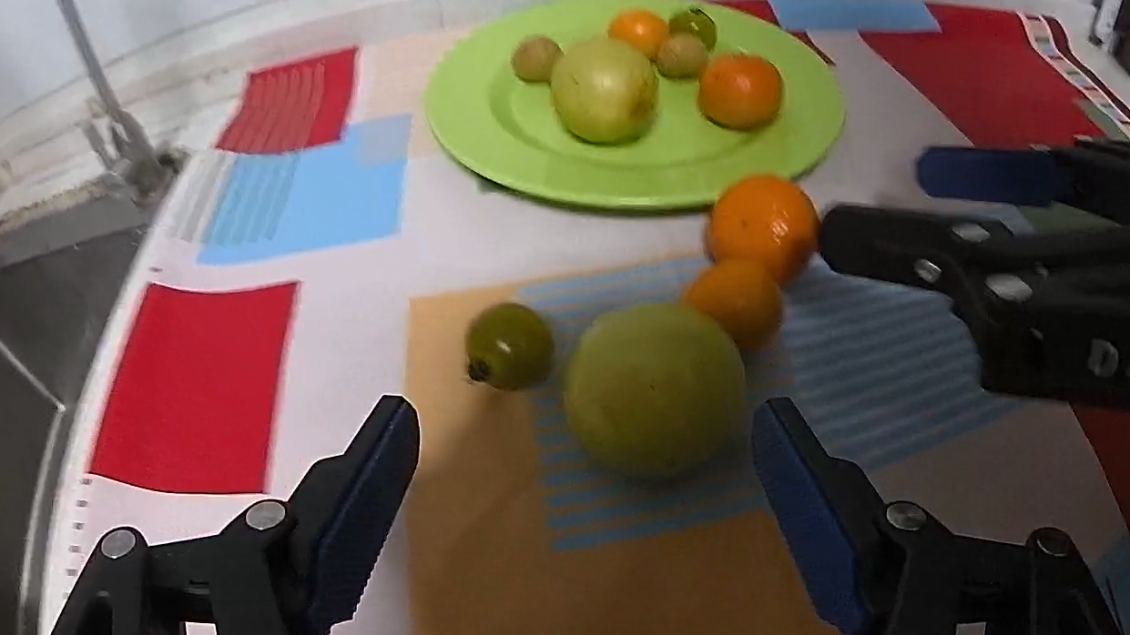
**Width across the large green fruit at (654, 398), please. A rough figure will do.**
0.05 m

**Determine the physical width of the big green fruit at (603, 82). A rough figure will do.**
0.05 m

**I'd like the distance from the camera to the small orange fruit at (735, 295). A rough figure will do.**
0.17 m

**Of the big green fruit at (603, 82) and the large green fruit at (654, 398), which has the smaller depth?**
the large green fruit

